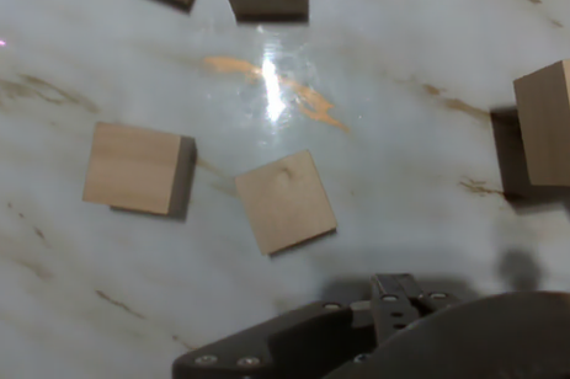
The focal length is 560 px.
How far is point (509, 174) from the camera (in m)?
0.377
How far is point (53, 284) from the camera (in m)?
0.374
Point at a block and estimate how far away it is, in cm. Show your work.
Location: (281, 188)
Edges: (271, 164), (300, 241)
Span in pixels = √((300 − 271)² + (241 − 164)²) = 82 px
Physical span ≈ 4.9 cm
Distance = focal length × physical span ÷ span in pixels = 560 × 4.9 ÷ 82 = 33.5 cm
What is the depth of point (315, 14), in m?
0.379
